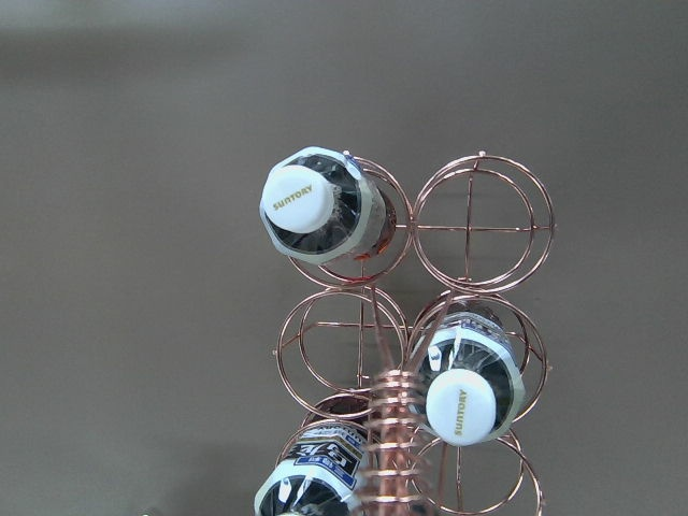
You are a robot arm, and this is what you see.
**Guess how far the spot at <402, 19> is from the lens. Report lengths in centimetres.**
Maybe 45.4 cm.

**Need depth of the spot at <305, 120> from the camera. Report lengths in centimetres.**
About 46.8 cm.

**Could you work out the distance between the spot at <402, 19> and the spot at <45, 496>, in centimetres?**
The distance is about 59.2 cm.

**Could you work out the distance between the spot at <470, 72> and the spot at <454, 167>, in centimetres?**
Around 8.5 cm.

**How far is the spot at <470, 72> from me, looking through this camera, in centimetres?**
I'd say 44.9 cm.

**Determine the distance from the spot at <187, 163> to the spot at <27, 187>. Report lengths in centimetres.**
Best guess: 17.0 cm.

